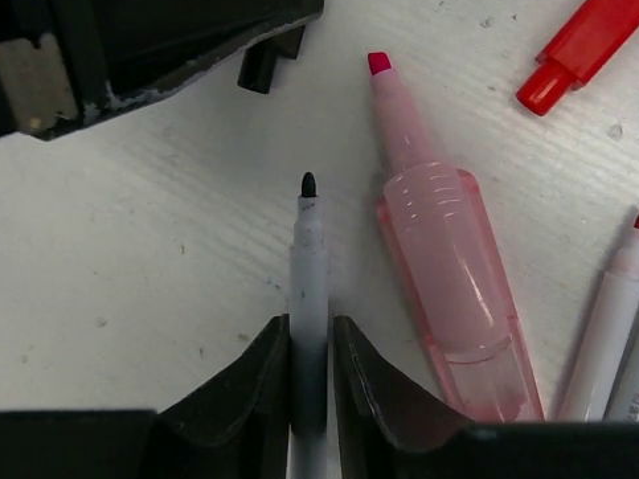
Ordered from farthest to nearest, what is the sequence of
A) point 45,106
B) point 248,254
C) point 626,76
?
point 248,254
point 626,76
point 45,106

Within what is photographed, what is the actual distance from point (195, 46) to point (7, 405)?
159mm

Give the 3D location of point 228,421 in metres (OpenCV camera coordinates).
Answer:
(-0.013, 0.027, 0.076)

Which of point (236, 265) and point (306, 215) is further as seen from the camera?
point (236, 265)

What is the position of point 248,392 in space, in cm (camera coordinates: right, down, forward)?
(-1.2, 2.6, 8.9)

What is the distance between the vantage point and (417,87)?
137 millimetres

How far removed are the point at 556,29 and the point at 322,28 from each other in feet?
0.19

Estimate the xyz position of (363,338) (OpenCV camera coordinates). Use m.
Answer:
(0.010, 0.023, 0.121)

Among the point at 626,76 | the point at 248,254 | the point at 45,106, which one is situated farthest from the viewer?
the point at 248,254

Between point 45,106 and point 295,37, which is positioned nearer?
point 45,106

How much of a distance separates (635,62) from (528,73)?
24 mm

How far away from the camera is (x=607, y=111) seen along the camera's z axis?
0.13 metres

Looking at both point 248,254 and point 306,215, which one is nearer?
point 306,215

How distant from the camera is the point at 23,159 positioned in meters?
0.17

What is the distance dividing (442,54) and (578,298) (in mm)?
73

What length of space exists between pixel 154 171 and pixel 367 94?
0.07m

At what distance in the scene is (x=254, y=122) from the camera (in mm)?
149

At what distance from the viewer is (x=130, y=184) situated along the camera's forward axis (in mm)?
161

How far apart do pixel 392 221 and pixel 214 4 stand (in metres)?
0.07

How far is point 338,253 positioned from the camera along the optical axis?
149 millimetres

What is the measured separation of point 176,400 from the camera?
0.17 meters

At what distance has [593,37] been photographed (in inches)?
4.59

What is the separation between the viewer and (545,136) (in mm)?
132
